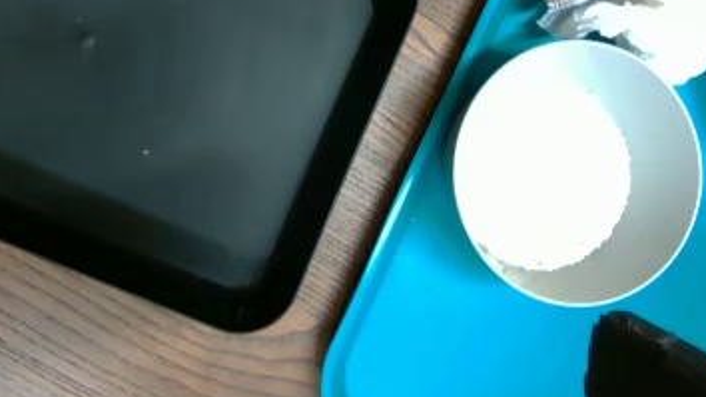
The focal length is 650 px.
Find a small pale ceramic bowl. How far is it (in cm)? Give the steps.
Pixel: (589, 64)
Endpoints: (481, 91), (672, 258)
Size in the image = sqrt((672 - 481)^2 + (258 - 91)^2) = 254 px
Actual size: about 11.6 cm
Depth = focal length * actual size / size in the image = 650 * 11.6 / 254 = 29.7 cm
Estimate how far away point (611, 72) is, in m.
0.311
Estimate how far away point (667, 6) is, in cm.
31.2
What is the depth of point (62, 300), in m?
0.310
